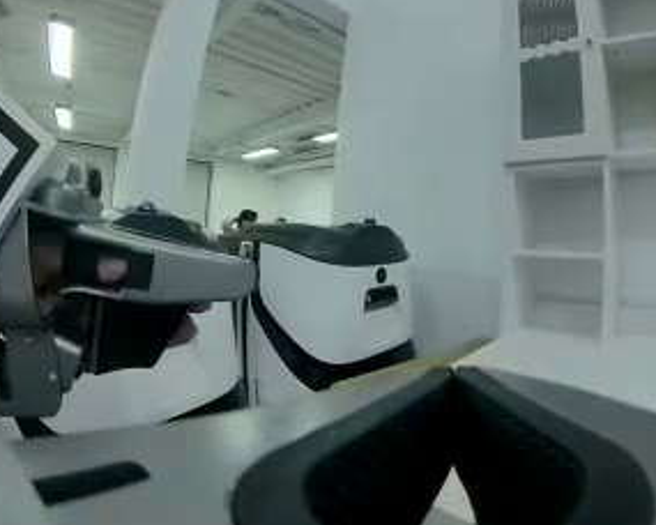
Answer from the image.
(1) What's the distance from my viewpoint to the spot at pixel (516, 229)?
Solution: 85.4 centimeters.
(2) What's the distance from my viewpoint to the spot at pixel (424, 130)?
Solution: 137.3 centimeters.
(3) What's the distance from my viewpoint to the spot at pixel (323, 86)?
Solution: 354.4 centimeters.
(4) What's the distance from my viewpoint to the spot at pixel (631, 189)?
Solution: 73.3 centimeters.
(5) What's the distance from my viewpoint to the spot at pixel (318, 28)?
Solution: 244.3 centimeters.
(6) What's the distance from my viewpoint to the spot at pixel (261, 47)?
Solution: 287.5 centimeters.
